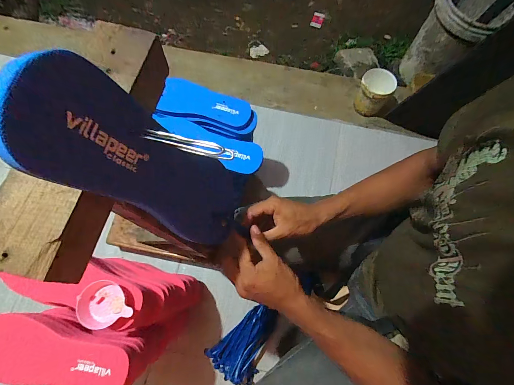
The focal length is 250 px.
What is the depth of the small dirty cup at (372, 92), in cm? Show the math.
Opposite edges: (385, 69), (364, 116)
Physical span: about 20.2 cm
Apparent span = sqrt((385 - 364)^2 + (116 - 69)^2) = 51 px
Depth = focal length * physical span / apparent span = 250 * 20.2 / 51 = 99.0 cm
